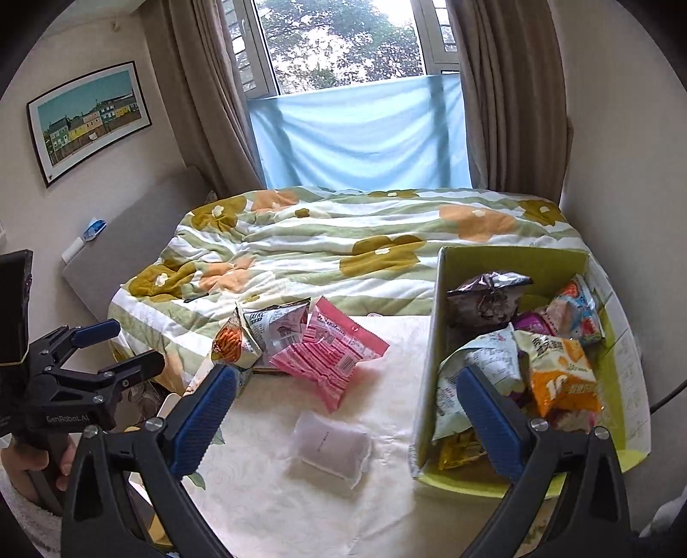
> Which of these is closer to the viewer: the green cardboard box seen at [434, 344] or the spot at [150, 313]?
The green cardboard box seen at [434, 344]
> how far away is the spot at [249, 384] from the camera in this shot
Around 387 millimetres
> For the spot at [227, 126] and the spot at [405, 223], how much farther from the camera is the first?
Around 212 millimetres
> How far does the camera sit from the spot at [335, 219]?
Around 1060 millimetres
> How far is the spot at [277, 215] from where the picture was taken?
Around 1170 millimetres
> what is distance of the spot at [246, 112] to the camera
Around 1200 millimetres
